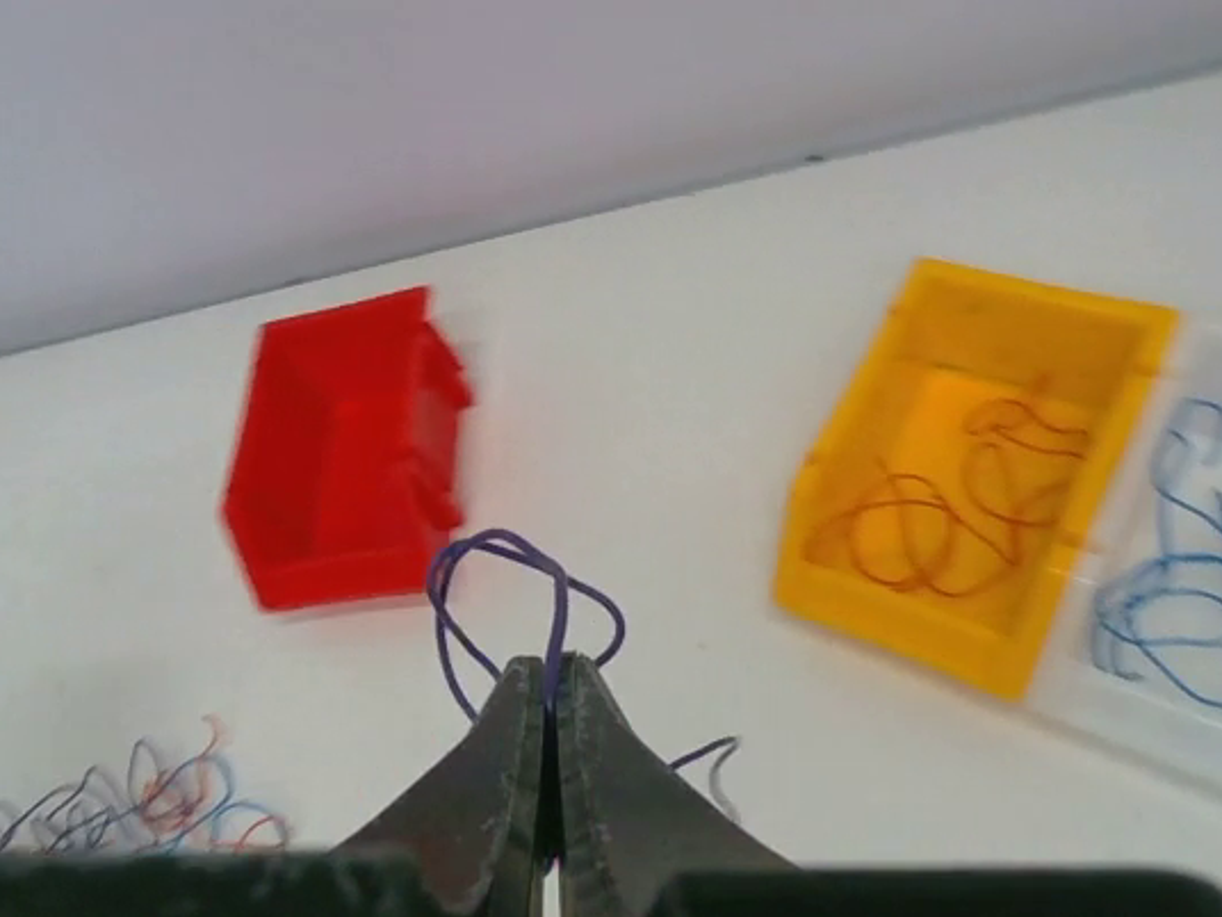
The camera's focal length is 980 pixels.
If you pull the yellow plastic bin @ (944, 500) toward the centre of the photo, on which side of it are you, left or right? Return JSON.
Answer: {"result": "left"}
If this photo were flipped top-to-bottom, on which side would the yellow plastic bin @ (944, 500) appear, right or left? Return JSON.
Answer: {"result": "right"}
